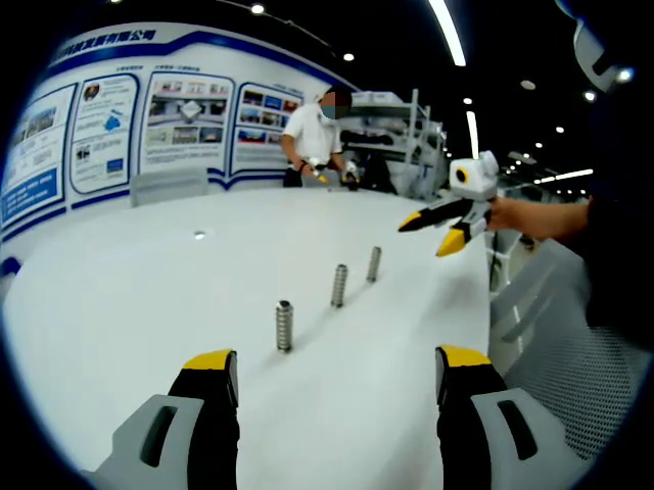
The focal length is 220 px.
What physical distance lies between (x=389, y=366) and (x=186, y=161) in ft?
7.320

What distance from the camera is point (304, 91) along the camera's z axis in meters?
2.239

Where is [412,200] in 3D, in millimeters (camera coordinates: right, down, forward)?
(591, -371, 1504)

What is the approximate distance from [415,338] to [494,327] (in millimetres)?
194

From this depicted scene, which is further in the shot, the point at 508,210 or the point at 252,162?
the point at 252,162

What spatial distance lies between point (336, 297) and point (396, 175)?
2.202 m

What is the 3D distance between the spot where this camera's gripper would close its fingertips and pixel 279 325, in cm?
8.2

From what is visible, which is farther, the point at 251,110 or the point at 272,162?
the point at 272,162

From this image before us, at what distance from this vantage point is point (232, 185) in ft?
6.825

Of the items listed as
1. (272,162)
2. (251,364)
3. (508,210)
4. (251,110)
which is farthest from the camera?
(272,162)

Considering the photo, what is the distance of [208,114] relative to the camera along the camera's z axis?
1547 mm

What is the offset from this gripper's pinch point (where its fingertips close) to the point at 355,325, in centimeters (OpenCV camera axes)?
(2.3, 3.1, 13.2)

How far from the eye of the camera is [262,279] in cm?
31.5

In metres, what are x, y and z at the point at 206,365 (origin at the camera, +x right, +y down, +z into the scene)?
(-0.059, 0.054, 0.078)

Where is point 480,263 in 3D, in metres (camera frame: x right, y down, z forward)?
(0.403, 0.036, 0.490)

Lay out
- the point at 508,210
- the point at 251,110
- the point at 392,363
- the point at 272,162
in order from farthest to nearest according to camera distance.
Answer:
the point at 272,162
the point at 251,110
the point at 508,210
the point at 392,363

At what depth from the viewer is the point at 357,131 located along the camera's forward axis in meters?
2.455

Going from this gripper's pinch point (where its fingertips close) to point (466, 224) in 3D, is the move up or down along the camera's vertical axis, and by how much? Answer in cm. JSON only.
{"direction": "up", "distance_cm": 9.6}

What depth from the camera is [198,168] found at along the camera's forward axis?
878mm

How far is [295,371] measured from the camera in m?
0.176

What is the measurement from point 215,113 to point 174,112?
438mm

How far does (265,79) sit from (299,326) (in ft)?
8.652

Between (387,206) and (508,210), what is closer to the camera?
(508,210)

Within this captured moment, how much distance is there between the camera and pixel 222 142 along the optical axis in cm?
179.1

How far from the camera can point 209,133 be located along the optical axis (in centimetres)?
164.5

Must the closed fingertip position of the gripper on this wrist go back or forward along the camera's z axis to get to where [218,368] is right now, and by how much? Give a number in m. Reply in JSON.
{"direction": "back", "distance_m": 0.037}

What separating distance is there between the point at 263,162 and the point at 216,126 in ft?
2.395
